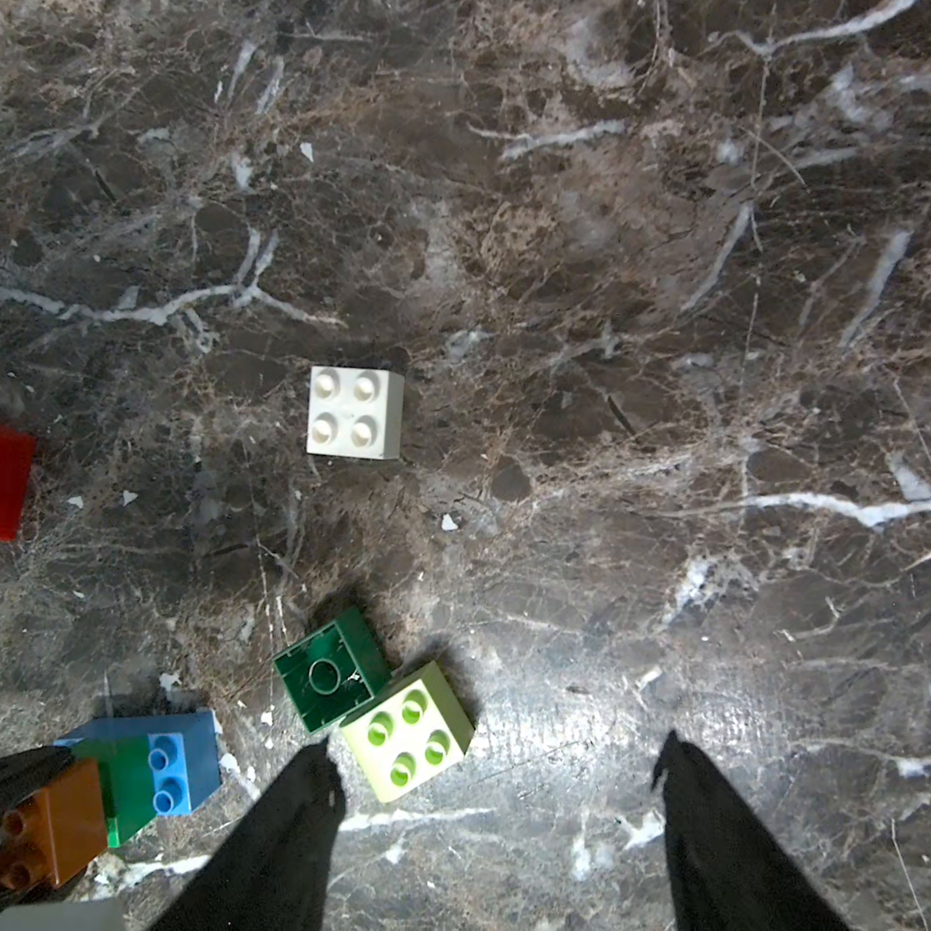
How far should the jaws open to grab the light green brick @ (408,735)?
a. 4 cm
b. 7 cm
a
